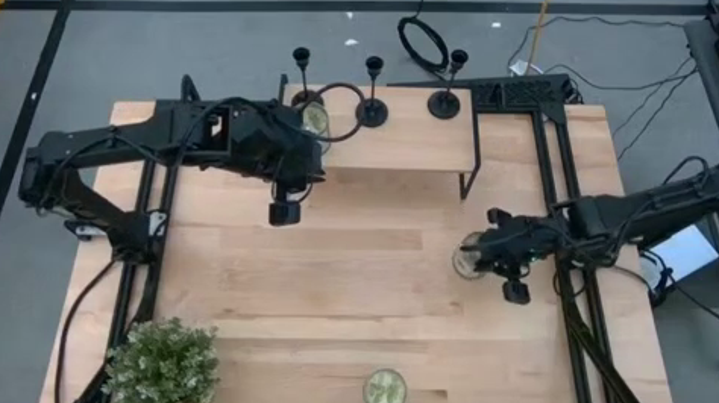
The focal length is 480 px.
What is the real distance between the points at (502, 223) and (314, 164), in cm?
41.3
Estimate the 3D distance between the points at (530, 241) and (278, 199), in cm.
39.3
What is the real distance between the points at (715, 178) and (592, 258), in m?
0.254
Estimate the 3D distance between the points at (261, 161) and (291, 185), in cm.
6.8
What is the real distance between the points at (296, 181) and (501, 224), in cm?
41.0
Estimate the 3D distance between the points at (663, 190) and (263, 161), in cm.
60.9
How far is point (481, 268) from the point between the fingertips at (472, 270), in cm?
3.3
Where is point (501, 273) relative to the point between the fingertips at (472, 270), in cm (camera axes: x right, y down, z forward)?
3.4, -0.9, -7.3
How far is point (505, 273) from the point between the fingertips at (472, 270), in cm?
8.5
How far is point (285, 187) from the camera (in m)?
0.737
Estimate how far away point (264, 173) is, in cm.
69.8
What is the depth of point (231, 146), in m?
0.615
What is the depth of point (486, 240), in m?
0.834
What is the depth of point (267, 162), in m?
0.686
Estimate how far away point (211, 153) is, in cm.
60.5
